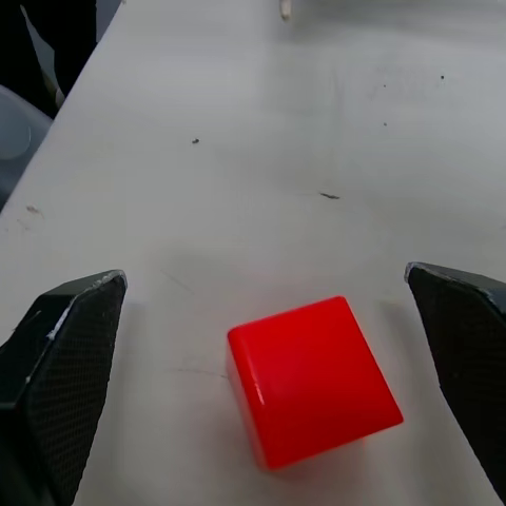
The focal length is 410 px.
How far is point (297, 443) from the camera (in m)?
0.078
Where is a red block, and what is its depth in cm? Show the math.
Position in the image: (310, 389)
Endpoints: (284, 313), (333, 447)
Span in pixels = √((333 − 284)² + (447 − 313)²) = 143 px
True span ≈ 2.8 cm
Distance from the camera = focal length × true span / span in pixels = 410 × 2.8 / 143 = 8.0 cm
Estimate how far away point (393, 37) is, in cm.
17.8
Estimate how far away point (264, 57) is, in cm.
17.1
